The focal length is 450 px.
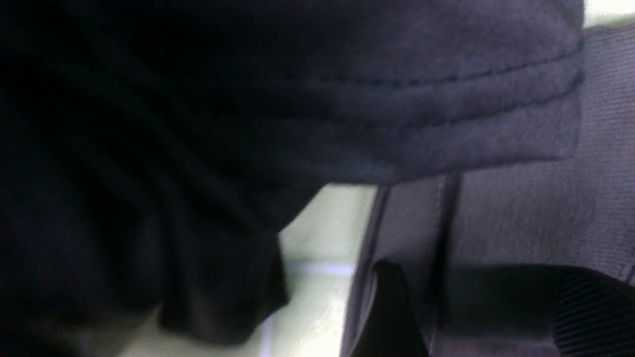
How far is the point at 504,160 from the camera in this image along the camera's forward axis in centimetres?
11.0

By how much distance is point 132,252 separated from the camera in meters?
0.10

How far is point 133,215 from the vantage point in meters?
0.10

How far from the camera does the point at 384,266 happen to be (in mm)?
113

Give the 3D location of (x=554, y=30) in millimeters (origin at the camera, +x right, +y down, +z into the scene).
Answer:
(52, -34, 101)

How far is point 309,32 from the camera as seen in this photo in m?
0.10

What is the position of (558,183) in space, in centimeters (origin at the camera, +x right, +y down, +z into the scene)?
(6.0, 0.0, 11.3)

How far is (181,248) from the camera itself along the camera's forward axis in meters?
0.11

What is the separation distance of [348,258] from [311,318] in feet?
0.07

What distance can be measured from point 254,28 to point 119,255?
0.191ft

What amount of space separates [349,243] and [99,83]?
0.07 meters

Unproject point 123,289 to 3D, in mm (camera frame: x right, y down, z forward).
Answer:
(-44, 24, 102)

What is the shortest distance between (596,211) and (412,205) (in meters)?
0.04

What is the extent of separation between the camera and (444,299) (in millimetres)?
123

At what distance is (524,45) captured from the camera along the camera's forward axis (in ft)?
0.33

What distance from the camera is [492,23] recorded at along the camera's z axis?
99mm

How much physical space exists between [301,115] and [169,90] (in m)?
0.03

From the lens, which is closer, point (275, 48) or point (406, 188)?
point (275, 48)

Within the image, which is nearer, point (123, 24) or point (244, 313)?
point (123, 24)

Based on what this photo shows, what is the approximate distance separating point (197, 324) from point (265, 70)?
65 mm
